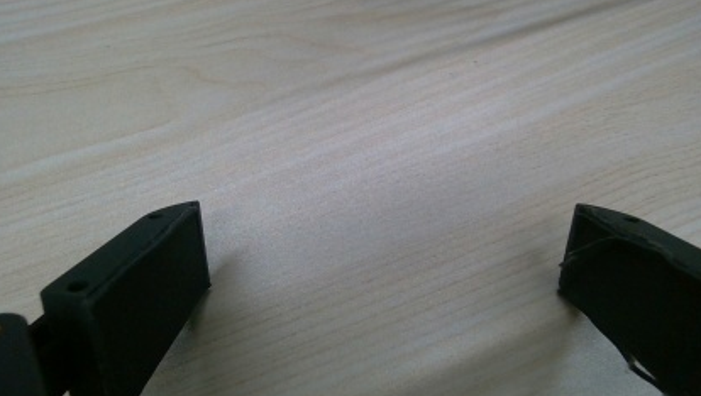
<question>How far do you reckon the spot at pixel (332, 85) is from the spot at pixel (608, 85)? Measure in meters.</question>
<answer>about 0.10 meters</answer>
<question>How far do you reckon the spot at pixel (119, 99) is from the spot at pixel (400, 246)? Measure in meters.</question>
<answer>about 0.11 meters</answer>
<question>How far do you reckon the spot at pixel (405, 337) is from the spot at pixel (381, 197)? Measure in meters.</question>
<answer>about 0.04 meters</answer>
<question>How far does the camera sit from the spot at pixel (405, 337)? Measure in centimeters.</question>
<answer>about 9 centimeters</answer>
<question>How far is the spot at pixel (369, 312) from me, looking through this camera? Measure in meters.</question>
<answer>about 0.10 meters</answer>
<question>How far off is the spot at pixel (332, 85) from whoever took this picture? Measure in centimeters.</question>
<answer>about 13 centimeters</answer>
